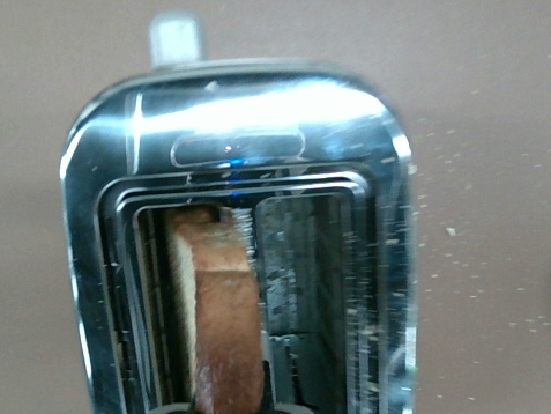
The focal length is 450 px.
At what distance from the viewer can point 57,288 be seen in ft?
1.215

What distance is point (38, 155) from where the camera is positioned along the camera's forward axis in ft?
1.148

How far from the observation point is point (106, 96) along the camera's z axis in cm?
17.5

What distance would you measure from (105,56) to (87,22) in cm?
2.7

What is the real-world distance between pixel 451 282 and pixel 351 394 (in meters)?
0.225

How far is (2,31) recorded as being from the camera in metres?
0.332

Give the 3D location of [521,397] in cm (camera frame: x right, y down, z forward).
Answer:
(23.4, 18.1, 42.4)

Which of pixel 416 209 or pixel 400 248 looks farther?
pixel 416 209

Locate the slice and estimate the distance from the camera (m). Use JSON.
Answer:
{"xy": [224, 322], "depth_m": 0.122}

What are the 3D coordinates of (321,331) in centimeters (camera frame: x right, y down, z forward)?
(2.2, 6.0, 21.4)

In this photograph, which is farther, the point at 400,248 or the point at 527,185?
the point at 527,185

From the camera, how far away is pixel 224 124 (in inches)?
7.01

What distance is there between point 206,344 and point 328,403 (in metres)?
0.123

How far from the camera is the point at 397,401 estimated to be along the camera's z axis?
0.685 feet

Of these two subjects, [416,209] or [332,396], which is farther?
[416,209]

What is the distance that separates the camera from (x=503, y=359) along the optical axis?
1.361 feet

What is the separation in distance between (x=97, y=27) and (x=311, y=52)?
0.164 meters

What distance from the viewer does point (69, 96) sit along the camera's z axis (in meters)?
0.344
